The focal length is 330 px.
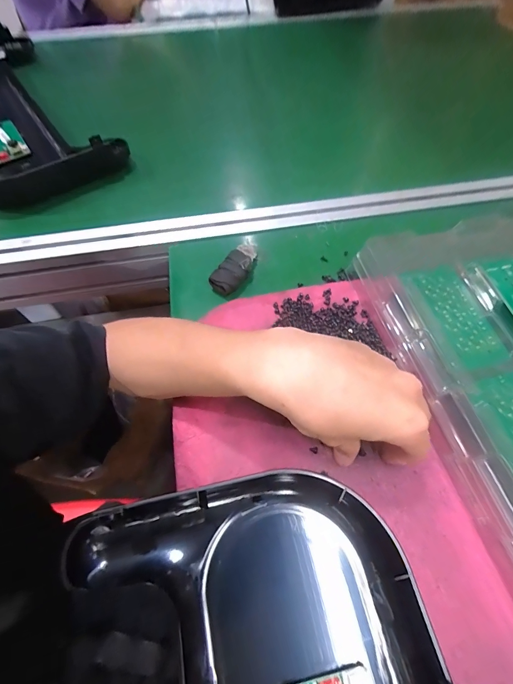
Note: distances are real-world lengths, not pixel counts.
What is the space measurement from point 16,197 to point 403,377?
1.726 ft

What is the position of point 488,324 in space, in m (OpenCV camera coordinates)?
(0.208, -0.016, 0.294)

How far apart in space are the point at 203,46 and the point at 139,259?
506mm

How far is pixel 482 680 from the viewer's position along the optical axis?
7.93 inches

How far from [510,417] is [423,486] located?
3.36 inches

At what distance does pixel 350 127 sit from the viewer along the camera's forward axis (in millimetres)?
1018

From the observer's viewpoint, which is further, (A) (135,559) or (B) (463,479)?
(B) (463,479)

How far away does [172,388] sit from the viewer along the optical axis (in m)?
0.258

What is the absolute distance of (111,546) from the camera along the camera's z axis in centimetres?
22.4

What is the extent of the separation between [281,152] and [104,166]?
691 mm

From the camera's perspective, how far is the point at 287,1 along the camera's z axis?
71.8cm

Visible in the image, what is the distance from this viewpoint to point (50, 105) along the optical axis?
640 millimetres

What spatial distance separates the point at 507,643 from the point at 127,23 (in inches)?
46.16

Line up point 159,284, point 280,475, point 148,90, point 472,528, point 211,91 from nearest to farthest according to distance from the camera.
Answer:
point 280,475, point 472,528, point 159,284, point 148,90, point 211,91

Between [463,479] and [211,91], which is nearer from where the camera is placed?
[463,479]

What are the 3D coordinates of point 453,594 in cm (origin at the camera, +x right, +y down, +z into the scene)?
(13.3, 17.1, 22.2)

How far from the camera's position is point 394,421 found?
0.617 feet

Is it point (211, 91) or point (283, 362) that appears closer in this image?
point (283, 362)

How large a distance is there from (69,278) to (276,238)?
0.894ft

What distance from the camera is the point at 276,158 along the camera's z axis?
100.6cm

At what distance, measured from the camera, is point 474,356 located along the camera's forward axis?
278mm

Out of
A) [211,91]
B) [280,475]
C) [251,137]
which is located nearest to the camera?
[280,475]

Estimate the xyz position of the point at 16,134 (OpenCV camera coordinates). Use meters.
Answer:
(-0.371, -0.322, 0.509)
